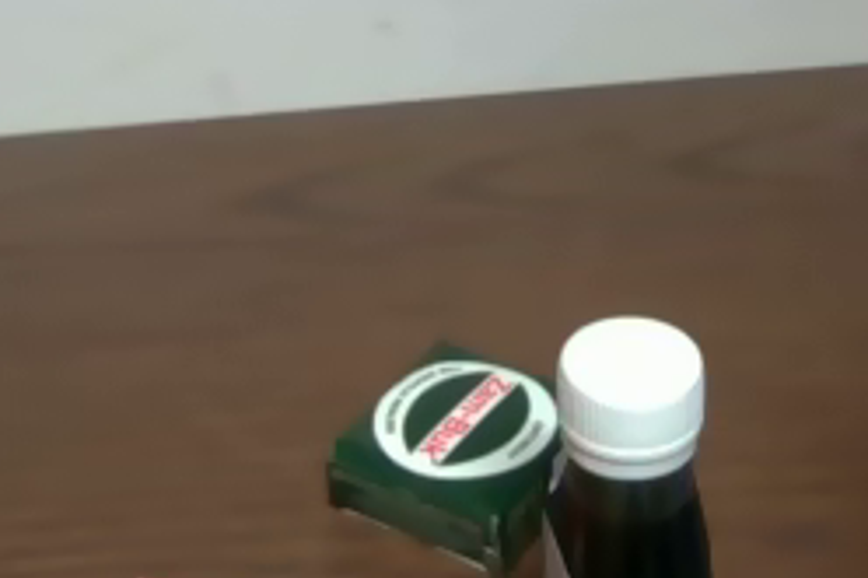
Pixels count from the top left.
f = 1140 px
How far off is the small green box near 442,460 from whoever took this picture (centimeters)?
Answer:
33.5
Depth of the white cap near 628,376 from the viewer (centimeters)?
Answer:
22.6
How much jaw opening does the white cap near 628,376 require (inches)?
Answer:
1.1
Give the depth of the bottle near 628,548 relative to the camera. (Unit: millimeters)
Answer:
235
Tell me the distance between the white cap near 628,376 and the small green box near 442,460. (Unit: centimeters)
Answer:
12.4
